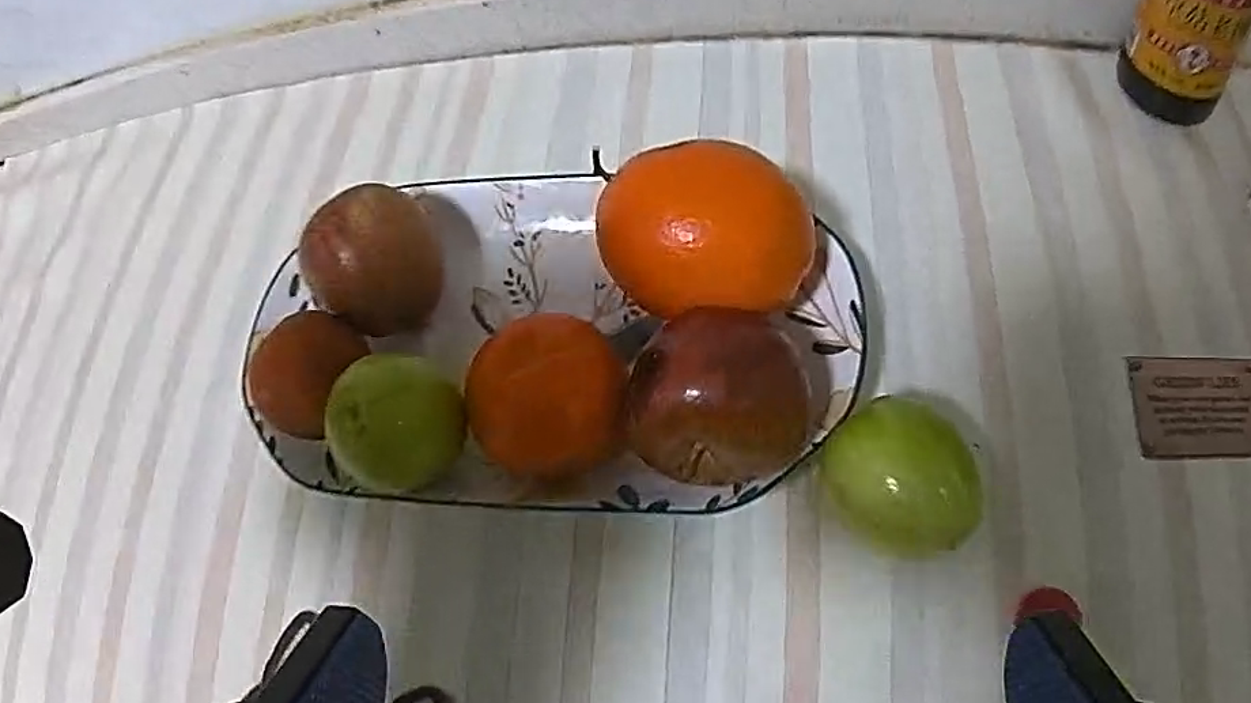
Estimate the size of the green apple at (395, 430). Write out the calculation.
Physical span ≈ 5.3 cm
Edges: (395, 352), (395, 494)
Span in pixels = 494 − 352 = 142 px
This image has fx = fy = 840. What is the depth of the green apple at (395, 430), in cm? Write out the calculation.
Depth = focal length × physical span / span in pixels = 840 × 5.3 / 142 = 31.4 cm
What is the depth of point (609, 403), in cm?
30.4
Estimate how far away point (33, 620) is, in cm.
33.3
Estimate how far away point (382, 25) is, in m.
0.436
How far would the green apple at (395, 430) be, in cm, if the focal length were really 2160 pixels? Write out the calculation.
Depth = focal length × physical span / span in pixels = 2160 × 5.3 / 142 = 80.6 cm
